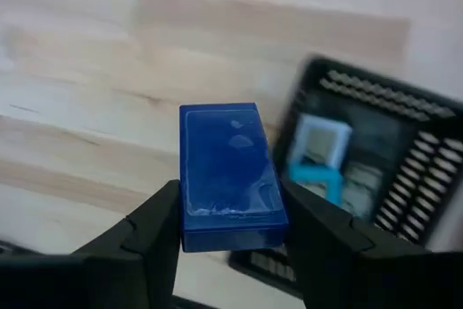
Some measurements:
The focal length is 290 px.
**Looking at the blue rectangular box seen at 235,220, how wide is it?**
around 0.033m

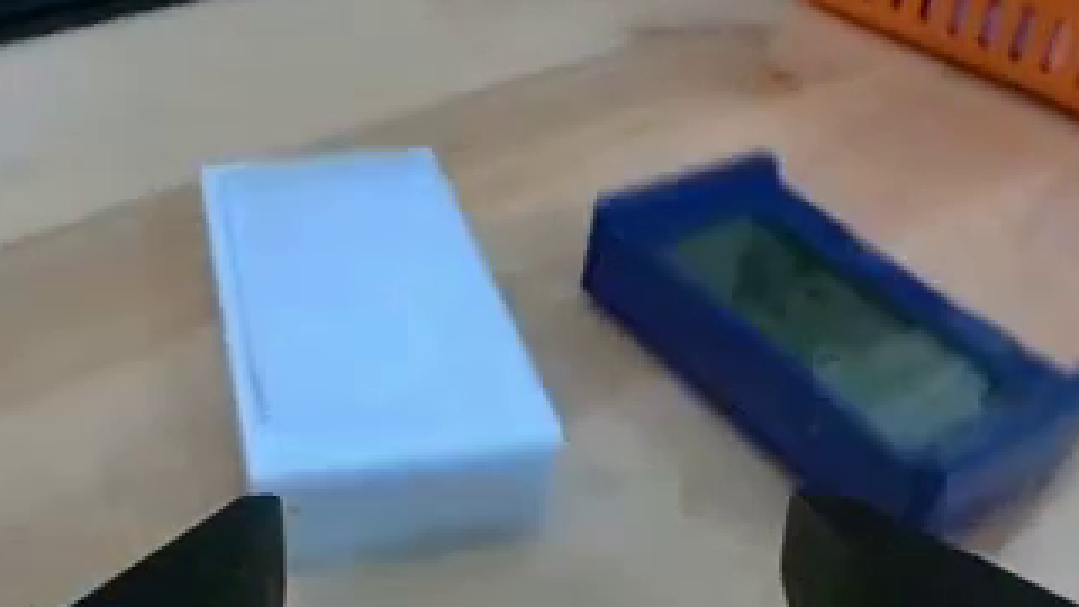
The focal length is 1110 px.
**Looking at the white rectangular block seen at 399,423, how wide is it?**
around 0.033m

